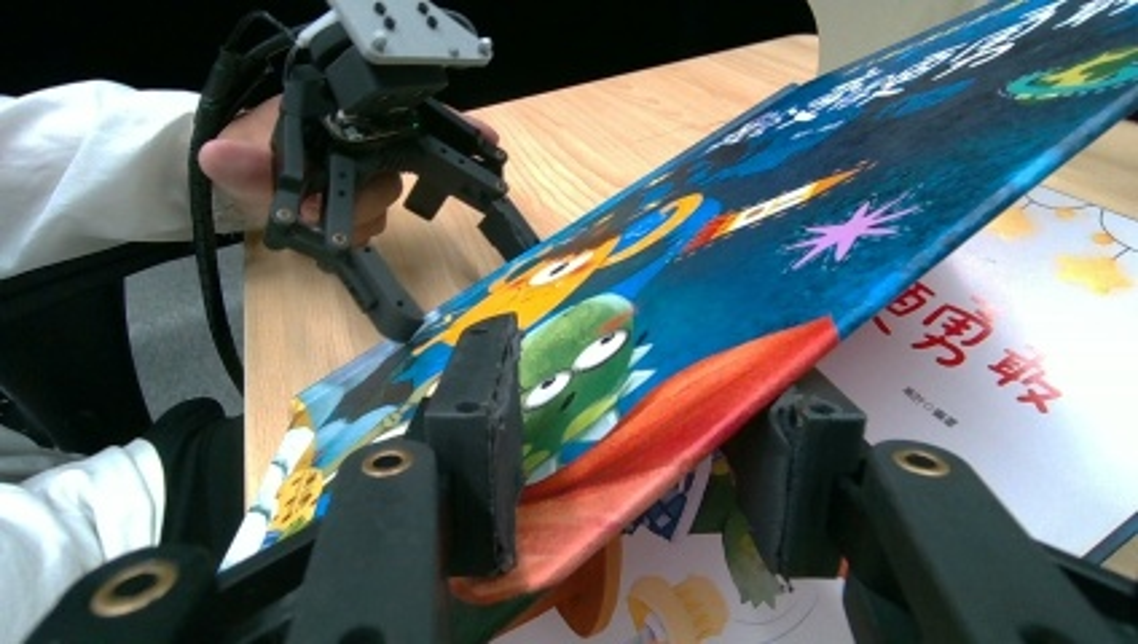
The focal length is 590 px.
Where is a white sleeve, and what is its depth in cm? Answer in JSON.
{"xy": [92, 135], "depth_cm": 31.0}
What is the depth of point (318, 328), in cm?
31.0
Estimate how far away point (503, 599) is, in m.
0.072
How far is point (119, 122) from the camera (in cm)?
31.2
